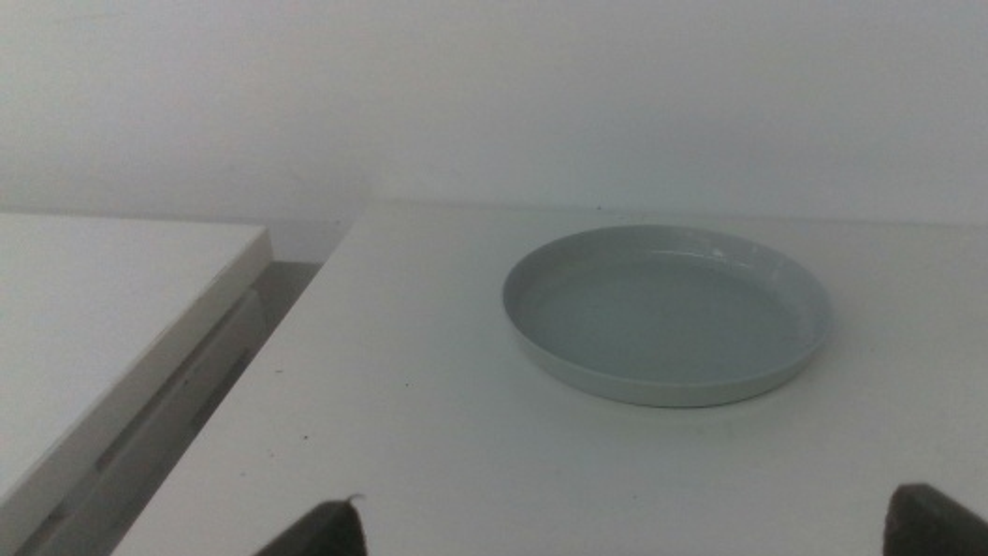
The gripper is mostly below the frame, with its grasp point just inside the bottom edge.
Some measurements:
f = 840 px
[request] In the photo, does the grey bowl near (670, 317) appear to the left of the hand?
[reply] no
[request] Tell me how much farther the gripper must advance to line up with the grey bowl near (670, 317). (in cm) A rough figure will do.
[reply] I'd say 35 cm.
